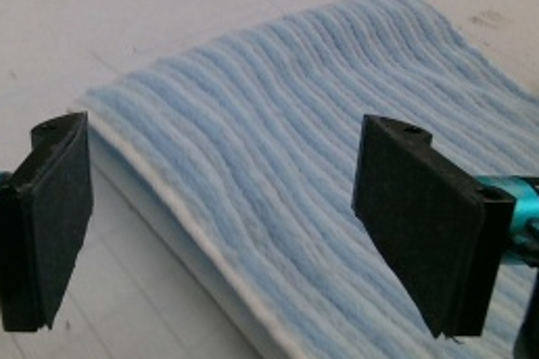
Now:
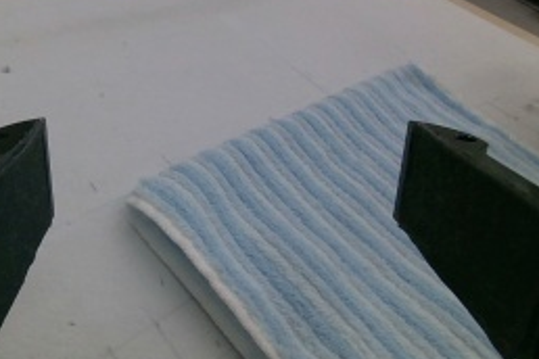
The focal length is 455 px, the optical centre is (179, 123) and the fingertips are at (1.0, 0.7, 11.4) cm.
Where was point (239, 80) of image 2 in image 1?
out of view
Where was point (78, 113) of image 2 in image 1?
[3, 11]
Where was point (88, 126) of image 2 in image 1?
[14, 23]
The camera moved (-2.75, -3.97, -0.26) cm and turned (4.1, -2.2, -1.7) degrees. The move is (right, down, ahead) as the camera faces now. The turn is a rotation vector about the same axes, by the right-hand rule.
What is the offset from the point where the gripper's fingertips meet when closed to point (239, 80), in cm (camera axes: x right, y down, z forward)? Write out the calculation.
Match in image 1: out of view, so can't triangulate
Estimated depth ≈ 31.4 cm
Right of the camera = (x - centre x) × depth / focal length = (239 - 179) × 31.4 / 455 = 4.1 cm
Down from the camera = (y - centre y) × depth / focal length = (80 - 123) × 31.4 / 455 = -3.0 cm
Offset = (right, down, depth) - fingertips = (4.1, -3.0, 31.4) - (1.0, 0.7, 11.4) = (3.1, -3.7, 20.0) cm
If I closed now, would that point be between the fingertips? no
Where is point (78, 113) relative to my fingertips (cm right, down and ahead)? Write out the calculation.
Match in image 1: (3, 11)
Lens distortion: small
Corrected for the turn = (3, 11) rotated by (-4.1, 2.2, 1.7) degrees = (28, 42)
Shift in y = 42 - 113 = -71 px
Pixels from centre = 42 - 123 = -81 px
Depth = (focal length × move down - pixels from centre × move ahead) / shift = (455 × (-3.97) - (-81) × (-0.26)) / (-71) = (-1806.35 - 21.06) / (-71) = -1827.41 / (-71) = 25.7 cm
Right of the camera = (x - centre x) × depth / focal length = (78 - 179) × 25.7 / 455 = -5.7 cm
Down from the camera = (y - centre y) × depth / focal length = (113 - 123) × 25.7 / 455 = -0.6 cm
Offset = (right, down, depth) - fingertips = (-5.7, -0.6, 25.7) - (1.0, 0.7, 11.4) = (-6.7, -1.3, 14.3) cm
If I closed now, would that point be between the fingertips? no
